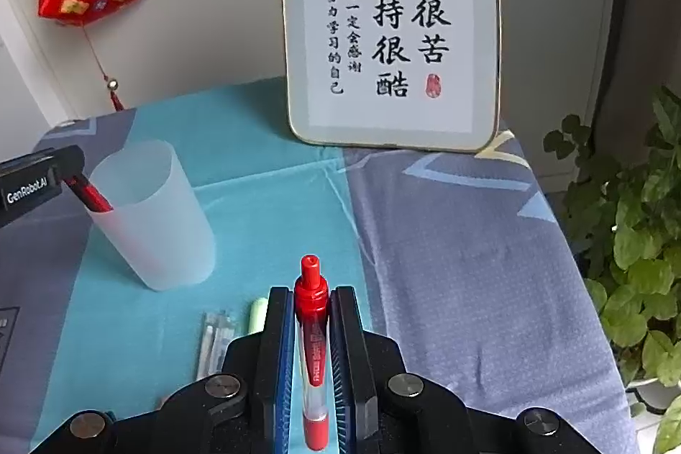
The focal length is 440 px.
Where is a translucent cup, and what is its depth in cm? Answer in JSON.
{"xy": [155, 224], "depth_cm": 27.8}
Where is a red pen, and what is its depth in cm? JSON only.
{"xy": [311, 292], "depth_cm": 11.4}
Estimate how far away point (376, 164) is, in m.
0.379
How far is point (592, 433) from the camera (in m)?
0.186
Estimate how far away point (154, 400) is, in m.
0.259
